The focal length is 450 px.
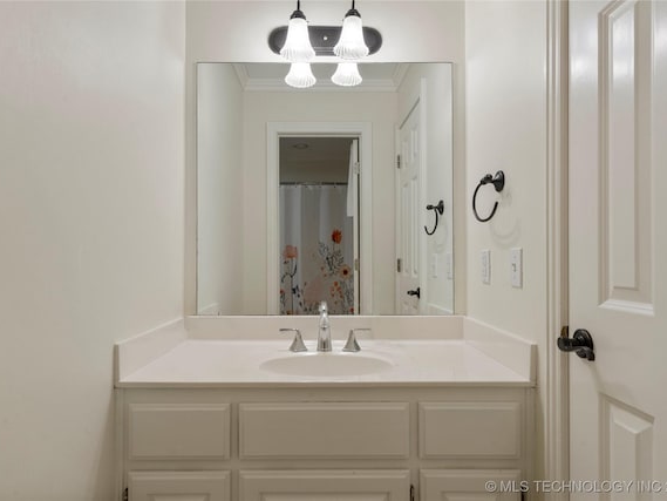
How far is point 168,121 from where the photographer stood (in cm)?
159

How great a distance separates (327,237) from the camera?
184 cm

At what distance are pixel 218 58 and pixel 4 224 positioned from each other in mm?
1266

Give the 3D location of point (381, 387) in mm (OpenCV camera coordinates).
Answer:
(127, 363, 1206)

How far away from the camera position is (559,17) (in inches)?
43.1

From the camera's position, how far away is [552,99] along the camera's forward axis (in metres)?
1.11

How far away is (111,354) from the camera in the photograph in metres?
1.17

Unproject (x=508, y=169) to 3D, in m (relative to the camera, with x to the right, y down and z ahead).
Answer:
(0.52, -0.24, 1.37)

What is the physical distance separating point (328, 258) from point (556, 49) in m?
1.05

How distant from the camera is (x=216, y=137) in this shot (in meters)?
1.82

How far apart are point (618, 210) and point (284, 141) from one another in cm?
124

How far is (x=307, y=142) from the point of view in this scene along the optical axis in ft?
5.99

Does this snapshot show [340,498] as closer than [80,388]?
No

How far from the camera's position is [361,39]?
1737mm

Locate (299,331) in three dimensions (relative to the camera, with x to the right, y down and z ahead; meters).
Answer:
(-0.13, 0.30, 1.71)

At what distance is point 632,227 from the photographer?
2.87ft

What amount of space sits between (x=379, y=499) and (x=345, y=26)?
5.23 feet

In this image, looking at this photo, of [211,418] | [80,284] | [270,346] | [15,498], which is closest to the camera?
[15,498]

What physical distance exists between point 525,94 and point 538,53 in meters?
0.11

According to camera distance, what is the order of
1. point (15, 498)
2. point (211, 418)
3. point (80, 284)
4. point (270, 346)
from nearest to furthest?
point (15, 498)
point (80, 284)
point (211, 418)
point (270, 346)

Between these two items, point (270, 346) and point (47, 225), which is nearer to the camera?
point (47, 225)

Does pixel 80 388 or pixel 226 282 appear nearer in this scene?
pixel 80 388

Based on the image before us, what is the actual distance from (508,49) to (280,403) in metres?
1.22
